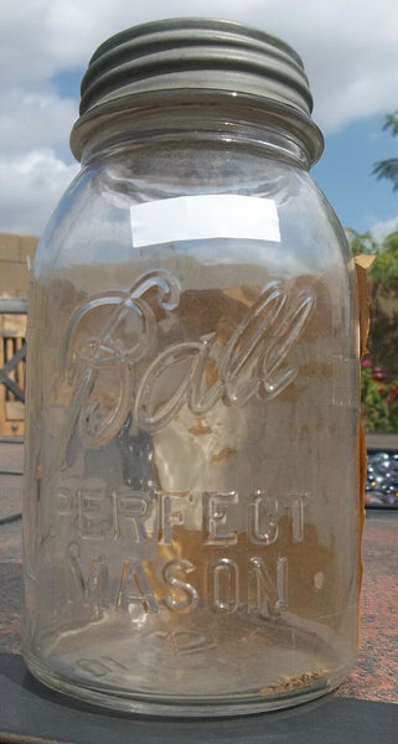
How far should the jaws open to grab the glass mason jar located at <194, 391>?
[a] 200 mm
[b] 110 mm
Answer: [b] 110 mm
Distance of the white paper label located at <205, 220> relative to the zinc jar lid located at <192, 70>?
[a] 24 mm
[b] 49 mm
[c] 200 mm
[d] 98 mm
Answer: [b] 49 mm
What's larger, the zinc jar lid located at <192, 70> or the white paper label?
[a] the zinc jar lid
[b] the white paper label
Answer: [a] the zinc jar lid
